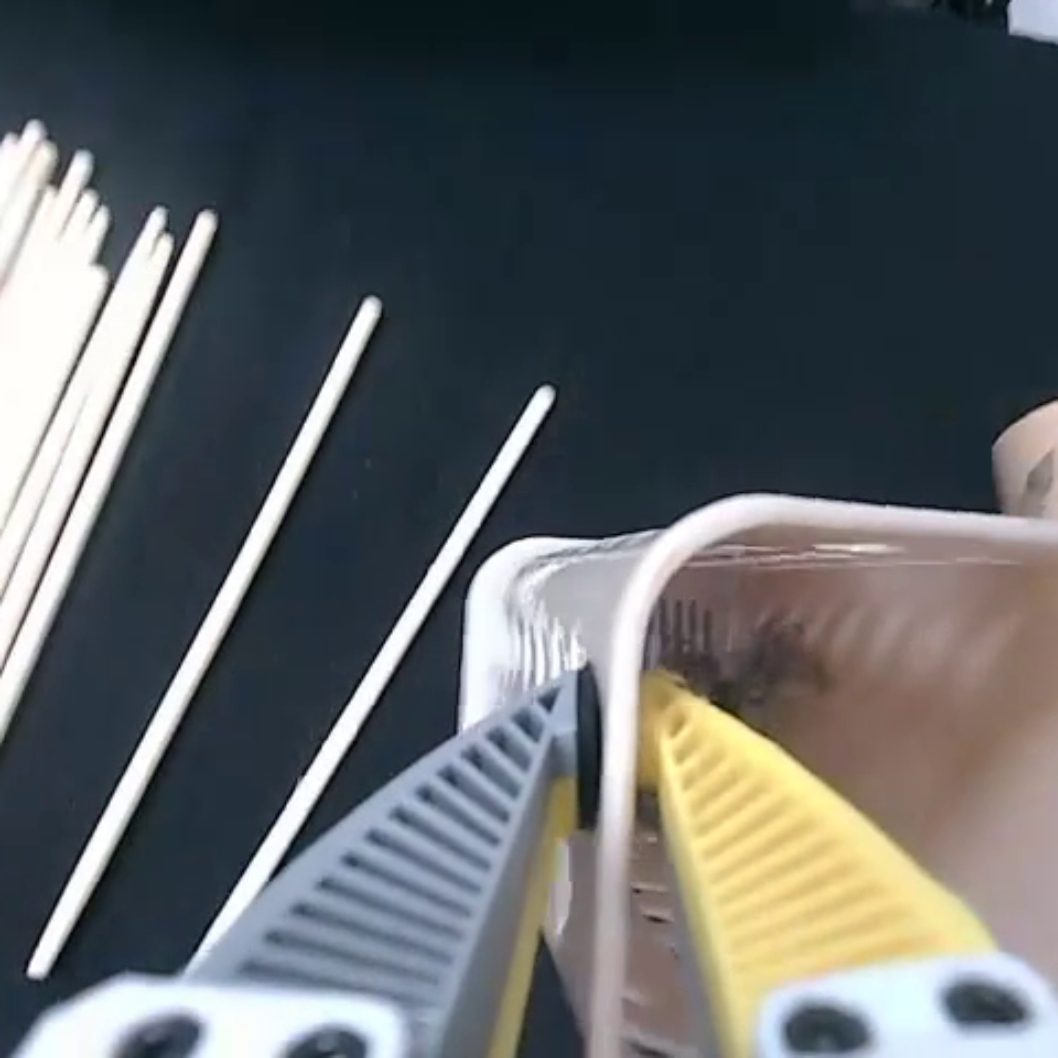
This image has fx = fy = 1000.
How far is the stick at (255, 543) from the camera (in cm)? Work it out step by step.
True size ≈ 18.9 cm
Opposite edges: (34, 977), (378, 304)
Apparent size = √((378 - 34)² + (977 - 304)²) = 756 px
Distance from the camera = focal length × true size / apparent size = 1000 × 18.9 / 756 = 25.0 cm
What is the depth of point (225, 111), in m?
0.305
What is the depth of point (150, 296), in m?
0.282
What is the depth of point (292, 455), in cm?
27.5
